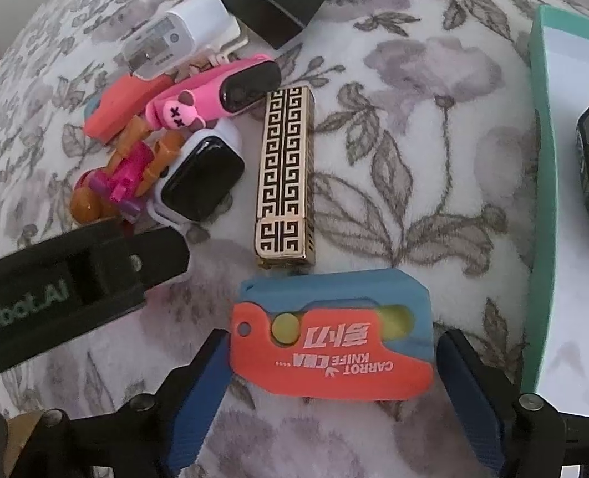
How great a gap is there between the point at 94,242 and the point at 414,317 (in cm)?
9.4

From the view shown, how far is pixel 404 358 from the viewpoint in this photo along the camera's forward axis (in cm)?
9.3

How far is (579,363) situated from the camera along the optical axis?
92 millimetres

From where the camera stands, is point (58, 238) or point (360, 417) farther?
point (360, 417)

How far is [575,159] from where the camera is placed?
4.35 inches

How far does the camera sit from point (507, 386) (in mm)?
70

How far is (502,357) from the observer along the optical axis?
106 millimetres

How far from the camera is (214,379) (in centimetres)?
9.6

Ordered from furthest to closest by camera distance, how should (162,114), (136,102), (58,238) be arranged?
1. (136,102)
2. (162,114)
3. (58,238)

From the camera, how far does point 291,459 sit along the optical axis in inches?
4.68

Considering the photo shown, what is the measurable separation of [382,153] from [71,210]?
0.489 ft

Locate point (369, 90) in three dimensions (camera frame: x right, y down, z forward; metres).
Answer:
(0.035, -0.073, 0.152)

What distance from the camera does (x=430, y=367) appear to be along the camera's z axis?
0.091 m

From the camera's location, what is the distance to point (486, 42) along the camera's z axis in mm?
140

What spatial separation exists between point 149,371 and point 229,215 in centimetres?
8.7

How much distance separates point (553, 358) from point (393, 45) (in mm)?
168

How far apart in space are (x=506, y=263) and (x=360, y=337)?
0.068 metres

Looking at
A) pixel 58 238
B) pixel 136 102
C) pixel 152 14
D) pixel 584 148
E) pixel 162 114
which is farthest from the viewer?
pixel 152 14

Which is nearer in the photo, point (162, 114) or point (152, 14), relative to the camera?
point (162, 114)

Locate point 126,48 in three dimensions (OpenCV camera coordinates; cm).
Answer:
(-8.7, -9.4, 13.7)

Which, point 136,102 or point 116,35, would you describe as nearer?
point 136,102

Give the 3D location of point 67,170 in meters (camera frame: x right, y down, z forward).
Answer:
(-0.171, -0.051, 0.210)

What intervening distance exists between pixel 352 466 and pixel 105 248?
0.116 m
